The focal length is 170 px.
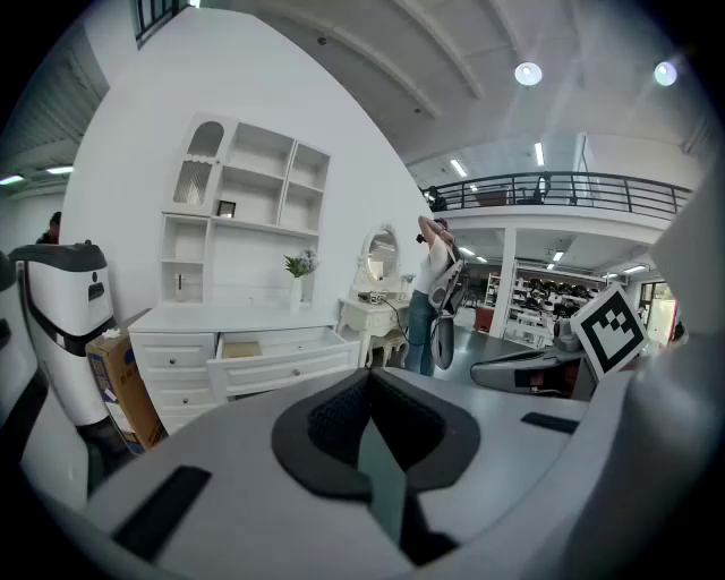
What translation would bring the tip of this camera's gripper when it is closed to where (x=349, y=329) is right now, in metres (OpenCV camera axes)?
(-0.150, 0.357, 1.561)

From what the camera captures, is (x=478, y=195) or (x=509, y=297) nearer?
(x=509, y=297)

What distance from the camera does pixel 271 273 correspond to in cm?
120.6

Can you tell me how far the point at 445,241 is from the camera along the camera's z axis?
1.36m

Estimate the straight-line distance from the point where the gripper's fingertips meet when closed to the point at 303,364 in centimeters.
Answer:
59.5

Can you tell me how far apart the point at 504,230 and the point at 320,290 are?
4.18m

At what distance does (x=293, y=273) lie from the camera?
96.4cm

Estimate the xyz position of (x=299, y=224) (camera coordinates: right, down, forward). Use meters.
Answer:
(-0.510, -0.503, 1.271)

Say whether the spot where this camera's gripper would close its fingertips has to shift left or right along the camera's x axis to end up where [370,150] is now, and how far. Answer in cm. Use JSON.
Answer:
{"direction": "right", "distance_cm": 7.0}

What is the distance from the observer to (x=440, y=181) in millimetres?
4264

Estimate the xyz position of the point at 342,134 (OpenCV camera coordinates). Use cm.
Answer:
(-20.2, -148.0, 131.2)

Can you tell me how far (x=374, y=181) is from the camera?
5.471 ft

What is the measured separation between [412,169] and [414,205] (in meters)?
3.26

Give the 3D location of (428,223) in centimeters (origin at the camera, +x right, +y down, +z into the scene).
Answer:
(54.6, -54.1, 133.8)

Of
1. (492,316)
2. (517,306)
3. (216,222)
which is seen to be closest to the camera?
(216,222)

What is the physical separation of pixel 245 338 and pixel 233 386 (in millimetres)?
268

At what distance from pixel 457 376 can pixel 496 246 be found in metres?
3.86

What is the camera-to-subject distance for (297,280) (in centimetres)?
96.8

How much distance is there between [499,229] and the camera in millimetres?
3226

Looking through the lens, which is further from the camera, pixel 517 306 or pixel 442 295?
pixel 517 306

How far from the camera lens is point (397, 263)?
2046mm

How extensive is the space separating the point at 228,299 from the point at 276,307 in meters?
0.37

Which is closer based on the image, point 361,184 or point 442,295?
point 442,295

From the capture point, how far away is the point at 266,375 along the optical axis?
1.688 ft

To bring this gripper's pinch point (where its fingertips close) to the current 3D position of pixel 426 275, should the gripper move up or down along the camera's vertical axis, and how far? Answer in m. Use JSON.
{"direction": "up", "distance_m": 0.157}

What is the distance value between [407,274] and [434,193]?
147.50 inches

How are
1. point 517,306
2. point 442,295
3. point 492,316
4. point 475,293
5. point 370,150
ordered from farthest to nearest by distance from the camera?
point 475,293 > point 492,316 > point 517,306 > point 370,150 > point 442,295
